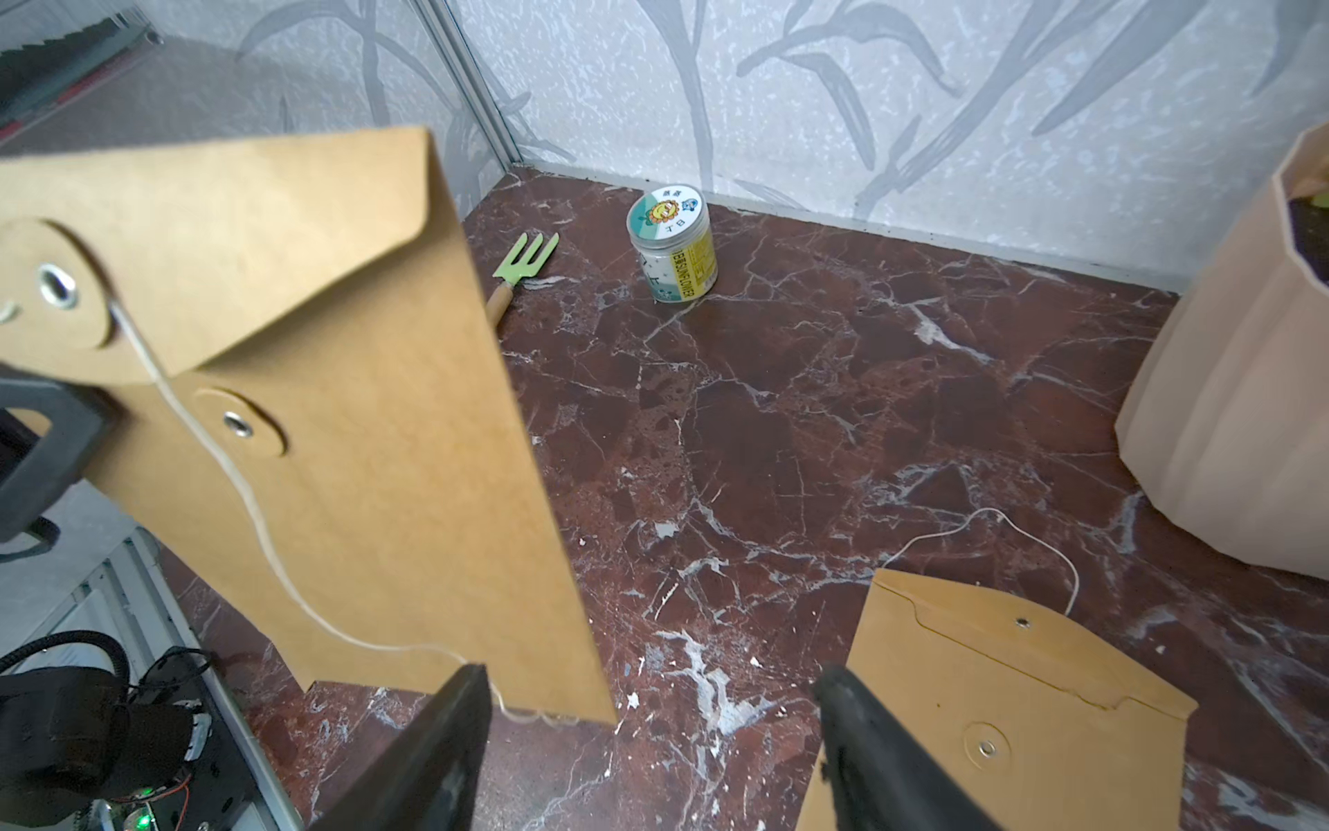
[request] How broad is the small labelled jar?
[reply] approx. 7.6 cm
